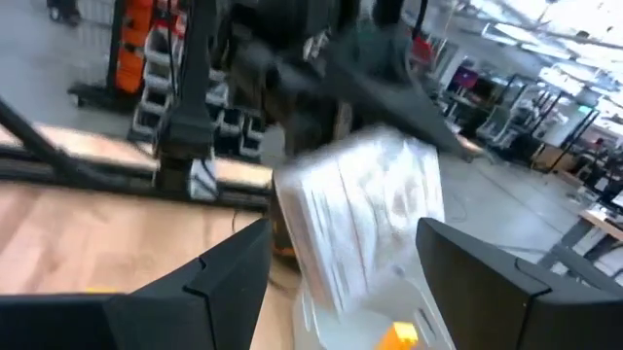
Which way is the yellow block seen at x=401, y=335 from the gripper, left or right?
I'm going with right.
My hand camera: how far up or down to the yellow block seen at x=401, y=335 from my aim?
Jog 286 mm down.
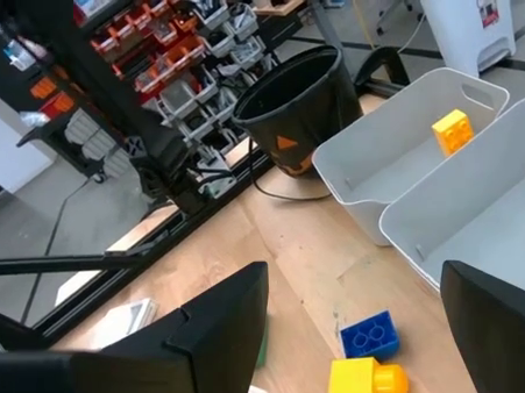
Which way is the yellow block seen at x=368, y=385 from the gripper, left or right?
I'm going with right.
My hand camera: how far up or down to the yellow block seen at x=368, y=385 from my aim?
Jog 167 mm down.
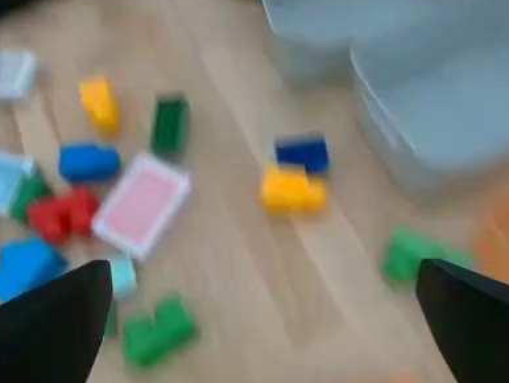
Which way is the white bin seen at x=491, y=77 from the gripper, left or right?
I'm going with right.
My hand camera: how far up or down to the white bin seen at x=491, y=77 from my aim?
Jog 26 mm up.
